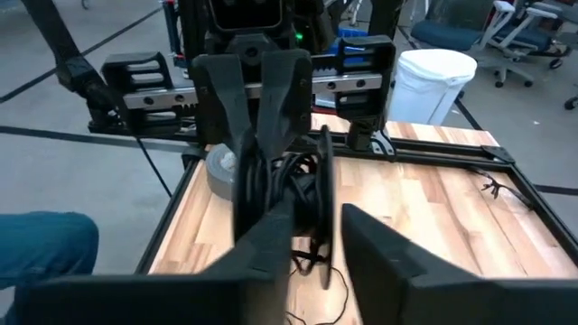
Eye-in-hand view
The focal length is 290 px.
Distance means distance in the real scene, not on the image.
[INFO] point-to-point distance the point at (489, 57)–the point at (69, 110): 4002 mm
[INFO] camera proximity the point at (489, 57) vs the point at (140, 221): the point at (140, 221)
[INFO] the point at (69, 110) distance to camera: 2050 mm
[INFO] the point at (351, 144) distance from viewpoint: 690 mm
[INFO] nearest pick (the point at (128, 89), the point at (443, 194)): the point at (128, 89)
[INFO] the point at (375, 288) camera distance: 74 mm
